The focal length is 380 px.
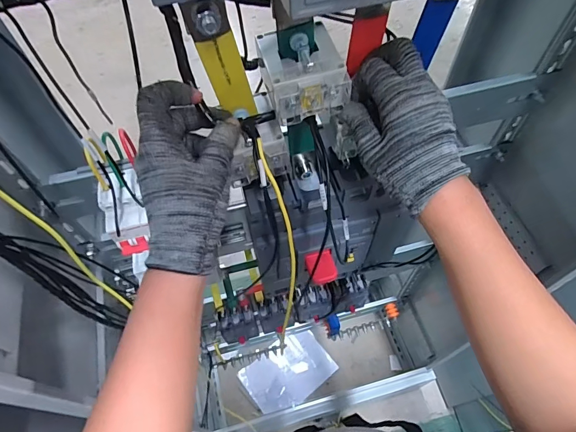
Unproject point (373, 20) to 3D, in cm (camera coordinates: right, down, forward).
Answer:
(7.0, -16.1, 31.4)

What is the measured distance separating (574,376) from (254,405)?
3.791 ft

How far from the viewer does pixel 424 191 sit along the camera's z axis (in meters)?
0.296

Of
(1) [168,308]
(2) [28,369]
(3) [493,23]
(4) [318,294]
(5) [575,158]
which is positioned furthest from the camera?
(4) [318,294]

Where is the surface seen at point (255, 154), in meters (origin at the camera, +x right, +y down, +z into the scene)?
(-0.029, -0.055, 0.342)

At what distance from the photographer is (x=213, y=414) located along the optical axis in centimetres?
123.8

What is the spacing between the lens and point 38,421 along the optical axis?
501 mm

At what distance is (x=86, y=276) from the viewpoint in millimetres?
421

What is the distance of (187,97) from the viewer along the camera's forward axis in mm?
305

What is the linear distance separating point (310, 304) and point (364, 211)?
401 millimetres

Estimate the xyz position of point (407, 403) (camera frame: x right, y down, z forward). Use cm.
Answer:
(39.8, 62.4, 127.5)

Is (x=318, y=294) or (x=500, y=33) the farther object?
(x=318, y=294)

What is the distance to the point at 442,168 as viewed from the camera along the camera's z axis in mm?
295

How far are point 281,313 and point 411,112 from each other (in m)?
0.597

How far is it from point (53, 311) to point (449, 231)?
45.1cm

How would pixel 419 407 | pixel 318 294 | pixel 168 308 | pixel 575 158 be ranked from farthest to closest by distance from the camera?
pixel 419 407 > pixel 318 294 > pixel 575 158 > pixel 168 308

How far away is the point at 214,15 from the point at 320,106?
105 mm

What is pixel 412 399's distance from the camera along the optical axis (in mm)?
1274

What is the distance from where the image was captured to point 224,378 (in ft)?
4.256

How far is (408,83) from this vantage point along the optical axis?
29.6 centimetres

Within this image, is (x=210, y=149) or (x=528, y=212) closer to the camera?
(x=210, y=149)

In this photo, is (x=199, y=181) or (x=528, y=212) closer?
(x=199, y=181)

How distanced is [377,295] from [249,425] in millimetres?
663
